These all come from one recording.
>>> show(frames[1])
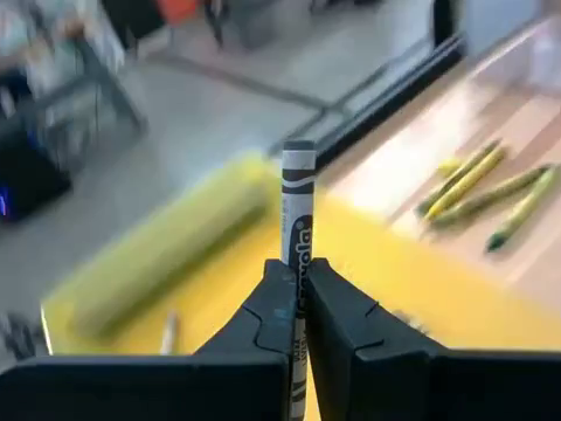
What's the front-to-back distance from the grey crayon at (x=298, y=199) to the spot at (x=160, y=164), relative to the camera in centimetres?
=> 228.3
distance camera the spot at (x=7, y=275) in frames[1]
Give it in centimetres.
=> 199.3
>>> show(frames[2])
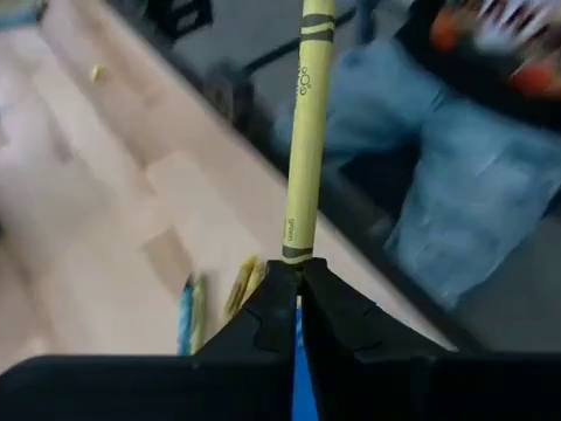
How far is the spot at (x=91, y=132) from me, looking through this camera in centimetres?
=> 38.5
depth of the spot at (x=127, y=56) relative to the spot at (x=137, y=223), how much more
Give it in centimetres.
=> 13.2
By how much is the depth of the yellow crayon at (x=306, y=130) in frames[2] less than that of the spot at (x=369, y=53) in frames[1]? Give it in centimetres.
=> 244.8
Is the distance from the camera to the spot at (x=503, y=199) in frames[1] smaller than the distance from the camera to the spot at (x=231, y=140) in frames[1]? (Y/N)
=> Y
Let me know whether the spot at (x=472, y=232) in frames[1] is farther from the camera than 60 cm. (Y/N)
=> N
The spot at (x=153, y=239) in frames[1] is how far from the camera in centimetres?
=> 29.4
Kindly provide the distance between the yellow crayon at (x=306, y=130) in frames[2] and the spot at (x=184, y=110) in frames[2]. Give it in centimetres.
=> 33.4
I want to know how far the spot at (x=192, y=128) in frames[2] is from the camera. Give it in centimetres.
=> 38.9
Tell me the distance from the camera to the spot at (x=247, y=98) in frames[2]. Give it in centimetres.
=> 37.4
